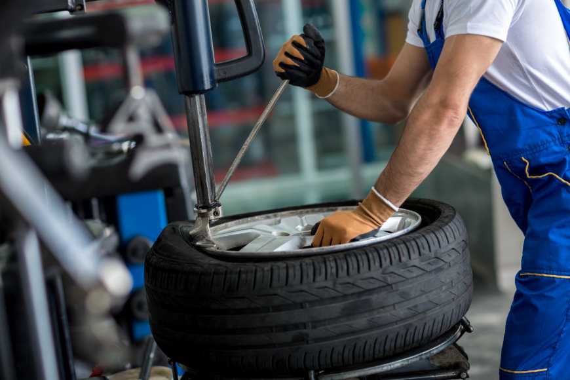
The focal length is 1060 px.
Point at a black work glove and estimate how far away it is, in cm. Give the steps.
Location: (302, 58)
Edges: (293, 84), (314, 26)
Span in the image = sqrt((314 - 293)**2 + (84 - 26)**2) = 62 px
True span ~ 13.6 cm
Distance from the camera = focal length * true span / span in the image = 1060 * 13.6 / 62 = 232.5 cm
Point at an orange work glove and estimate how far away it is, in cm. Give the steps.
Location: (354, 221)
Edges: (312, 242), (390, 203)
Span in the image = sqrt((390 - 312)**2 + (242 - 203)**2) = 87 px
True span ~ 16.2 cm
Distance from the camera = focal length * true span / span in the image = 1060 * 16.2 / 87 = 197.4 cm
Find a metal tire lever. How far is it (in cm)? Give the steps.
Location: (251, 137)
Edges: (215, 198), (286, 80)
Span in the image = sqrt((286 - 215)**2 + (198 - 80)**2) = 138 px
True span ~ 27.1 cm
Distance from the camera = focal length * true span / span in the image = 1060 * 27.1 / 138 = 208.2 cm
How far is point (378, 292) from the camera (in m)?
1.772
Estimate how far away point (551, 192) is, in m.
2.153
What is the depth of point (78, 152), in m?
1.424
